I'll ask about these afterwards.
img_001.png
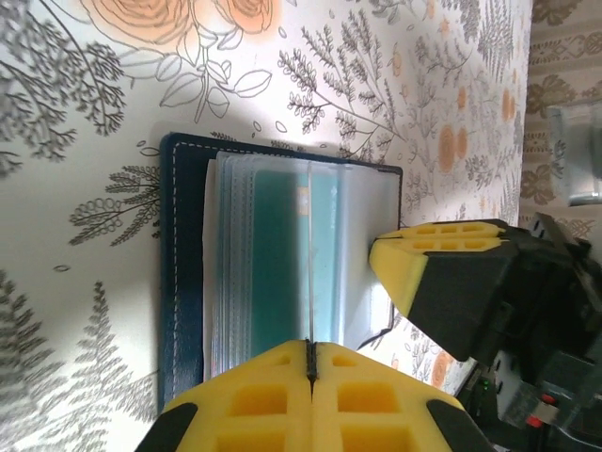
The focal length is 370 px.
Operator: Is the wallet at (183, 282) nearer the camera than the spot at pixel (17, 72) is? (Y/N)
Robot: N
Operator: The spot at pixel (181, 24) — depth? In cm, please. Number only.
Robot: 11.1
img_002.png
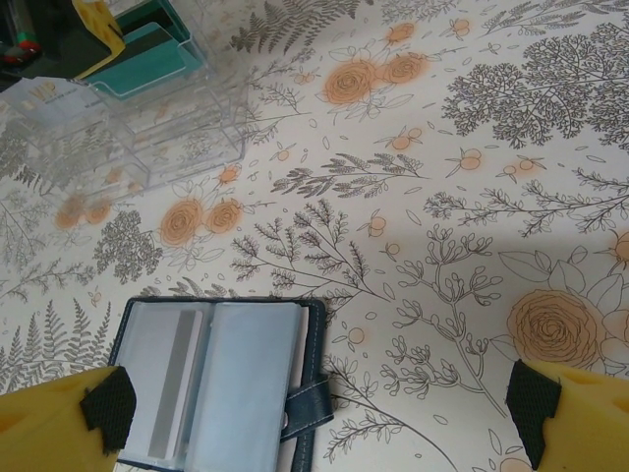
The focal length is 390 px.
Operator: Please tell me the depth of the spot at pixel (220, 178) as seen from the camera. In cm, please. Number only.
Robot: 30.9
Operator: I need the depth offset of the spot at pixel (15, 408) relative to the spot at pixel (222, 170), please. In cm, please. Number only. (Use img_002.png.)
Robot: -24.2
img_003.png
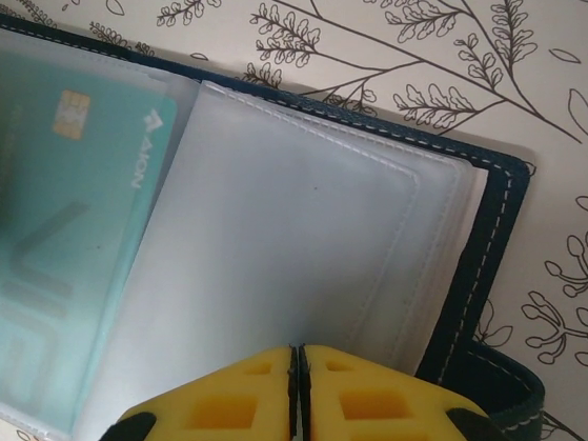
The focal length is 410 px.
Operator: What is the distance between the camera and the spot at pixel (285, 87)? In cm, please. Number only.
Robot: 10.1
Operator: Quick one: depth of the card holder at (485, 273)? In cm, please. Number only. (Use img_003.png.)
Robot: 9.1
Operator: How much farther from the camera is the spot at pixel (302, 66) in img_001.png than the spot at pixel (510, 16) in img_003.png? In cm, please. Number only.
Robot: 6.6
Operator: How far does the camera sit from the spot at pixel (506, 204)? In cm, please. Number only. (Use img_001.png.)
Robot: 50.4
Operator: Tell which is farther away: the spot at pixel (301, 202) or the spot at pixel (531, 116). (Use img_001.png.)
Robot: spot at pixel (531, 116)
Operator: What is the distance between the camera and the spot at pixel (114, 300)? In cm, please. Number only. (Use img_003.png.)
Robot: 10.4
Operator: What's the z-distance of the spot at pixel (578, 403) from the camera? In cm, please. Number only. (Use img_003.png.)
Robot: 9.0
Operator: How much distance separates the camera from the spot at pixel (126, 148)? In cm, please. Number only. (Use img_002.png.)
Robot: 37.7
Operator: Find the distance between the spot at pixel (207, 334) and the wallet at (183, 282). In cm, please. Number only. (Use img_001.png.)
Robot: 2.1
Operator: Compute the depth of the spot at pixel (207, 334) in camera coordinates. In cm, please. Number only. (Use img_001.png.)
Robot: 12.3
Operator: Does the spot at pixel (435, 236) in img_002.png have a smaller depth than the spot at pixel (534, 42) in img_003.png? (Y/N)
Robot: N
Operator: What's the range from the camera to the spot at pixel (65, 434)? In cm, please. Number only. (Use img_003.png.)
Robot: 11.0
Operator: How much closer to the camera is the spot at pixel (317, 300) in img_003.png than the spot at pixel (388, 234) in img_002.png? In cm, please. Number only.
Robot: 13.9
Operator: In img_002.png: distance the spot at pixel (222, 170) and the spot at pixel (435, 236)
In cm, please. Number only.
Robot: 17.9
